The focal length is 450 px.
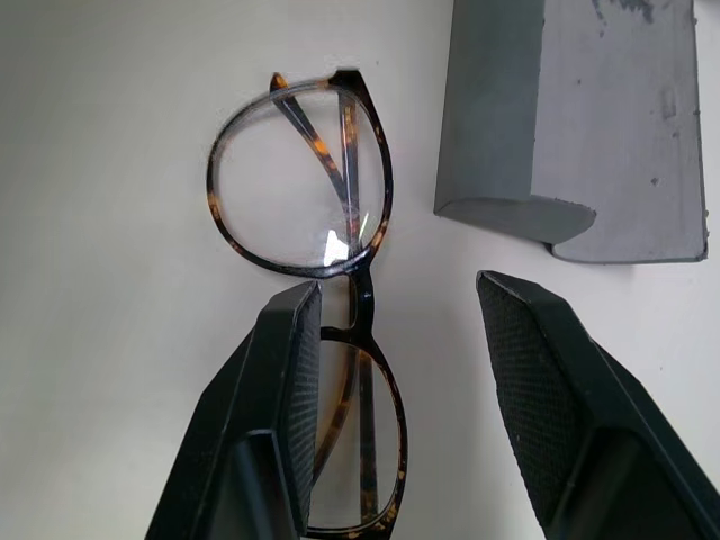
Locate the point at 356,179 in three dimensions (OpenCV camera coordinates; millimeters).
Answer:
(0, -28, 138)

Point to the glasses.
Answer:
(309, 203)

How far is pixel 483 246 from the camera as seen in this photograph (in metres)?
0.161

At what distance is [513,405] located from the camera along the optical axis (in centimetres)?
8.2

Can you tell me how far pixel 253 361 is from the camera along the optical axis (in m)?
0.069

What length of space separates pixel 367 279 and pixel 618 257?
0.119 metres

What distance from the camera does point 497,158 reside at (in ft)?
0.447

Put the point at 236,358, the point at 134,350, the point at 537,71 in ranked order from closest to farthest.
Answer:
the point at 236,358, the point at 134,350, the point at 537,71

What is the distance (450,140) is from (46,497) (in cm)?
14.6

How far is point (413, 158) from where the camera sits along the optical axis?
5.96 inches

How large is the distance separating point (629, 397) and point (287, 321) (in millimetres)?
54

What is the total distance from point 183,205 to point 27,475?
67mm

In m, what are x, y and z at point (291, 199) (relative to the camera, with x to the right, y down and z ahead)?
(-0.018, -0.020, 0.128)

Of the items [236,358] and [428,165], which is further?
[428,165]

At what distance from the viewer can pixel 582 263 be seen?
0.624ft

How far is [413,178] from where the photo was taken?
150 millimetres

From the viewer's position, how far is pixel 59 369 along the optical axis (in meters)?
0.096

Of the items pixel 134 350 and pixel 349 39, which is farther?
pixel 349 39
